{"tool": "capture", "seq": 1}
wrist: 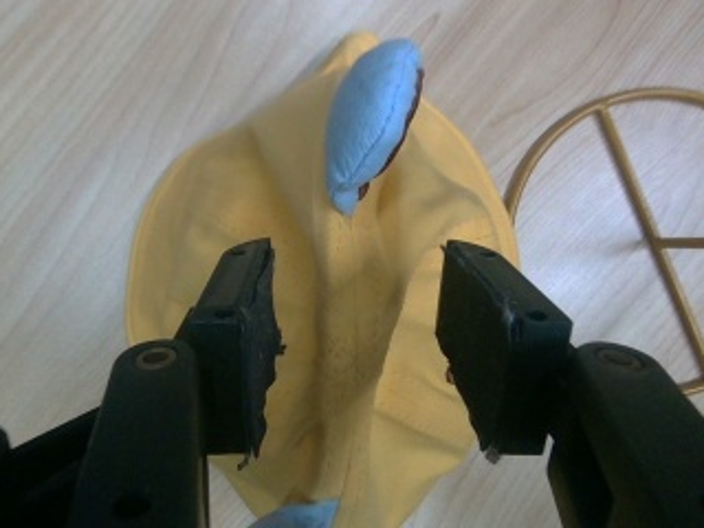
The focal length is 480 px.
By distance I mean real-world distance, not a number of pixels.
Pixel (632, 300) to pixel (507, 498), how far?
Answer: About 12.3 centimetres apart.
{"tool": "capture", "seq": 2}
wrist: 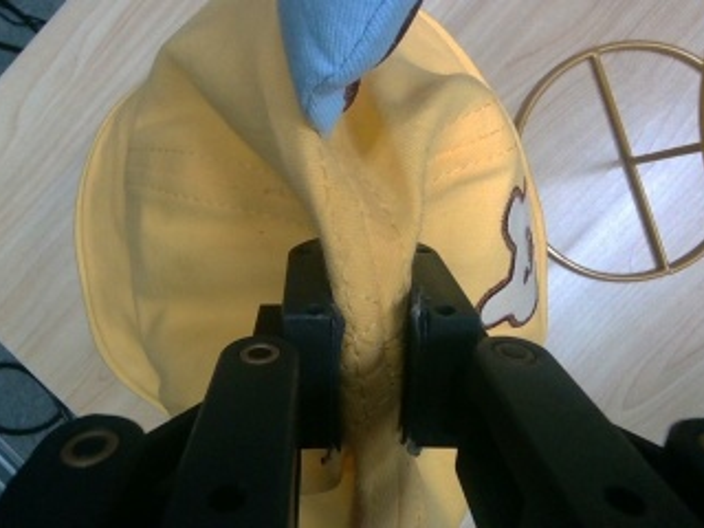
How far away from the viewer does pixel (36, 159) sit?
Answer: 32.0 centimetres.
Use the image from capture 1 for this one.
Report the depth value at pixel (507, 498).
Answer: The depth is 25.7 centimetres.
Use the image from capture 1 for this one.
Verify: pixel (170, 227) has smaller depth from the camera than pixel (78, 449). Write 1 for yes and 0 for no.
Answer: 0
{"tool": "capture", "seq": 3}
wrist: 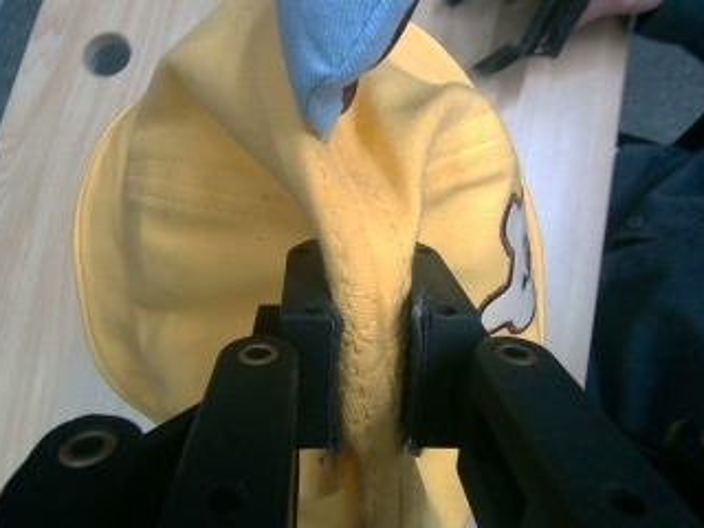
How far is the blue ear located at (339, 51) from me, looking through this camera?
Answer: It's about 8.4 centimetres away.
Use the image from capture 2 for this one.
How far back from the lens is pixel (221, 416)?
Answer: About 6.0 centimetres.
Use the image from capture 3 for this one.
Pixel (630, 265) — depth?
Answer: 46.5 centimetres from the camera.
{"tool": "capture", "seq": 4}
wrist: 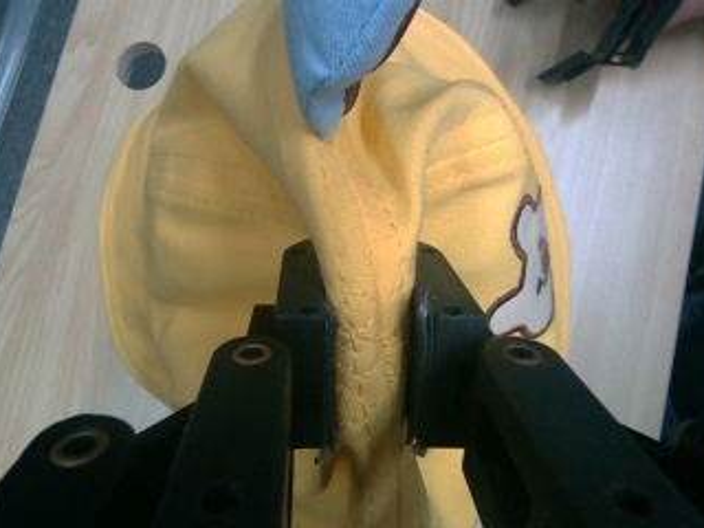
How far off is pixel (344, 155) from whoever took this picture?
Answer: 9.8 centimetres.
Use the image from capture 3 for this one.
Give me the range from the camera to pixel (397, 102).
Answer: The depth is 12.7 centimetres.
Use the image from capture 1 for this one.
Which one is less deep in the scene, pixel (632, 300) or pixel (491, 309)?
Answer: That would be pixel (491, 309).
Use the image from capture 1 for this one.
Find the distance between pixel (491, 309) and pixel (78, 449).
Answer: The distance is about 6.7 centimetres.
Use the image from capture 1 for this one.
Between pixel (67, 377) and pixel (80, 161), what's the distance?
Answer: Around 11.2 centimetres, point to point.
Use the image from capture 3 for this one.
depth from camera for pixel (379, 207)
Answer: The depth is 9.6 centimetres.
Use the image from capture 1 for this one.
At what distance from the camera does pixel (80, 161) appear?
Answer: It's 23.4 centimetres away.
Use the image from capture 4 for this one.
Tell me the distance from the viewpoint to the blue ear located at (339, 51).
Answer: It's 8.4 centimetres away.
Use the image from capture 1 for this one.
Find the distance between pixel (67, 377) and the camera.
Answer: Pixel (67, 377) sits about 23.6 centimetres away.
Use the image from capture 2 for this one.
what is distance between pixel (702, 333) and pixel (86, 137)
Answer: Around 44.9 centimetres, point to point.
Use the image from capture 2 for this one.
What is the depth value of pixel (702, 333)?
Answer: That's 34.7 centimetres.
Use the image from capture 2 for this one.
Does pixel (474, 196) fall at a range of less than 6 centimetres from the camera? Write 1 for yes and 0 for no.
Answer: 0
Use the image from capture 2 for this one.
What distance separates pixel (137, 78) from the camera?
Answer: Its depth is about 31.9 centimetres.
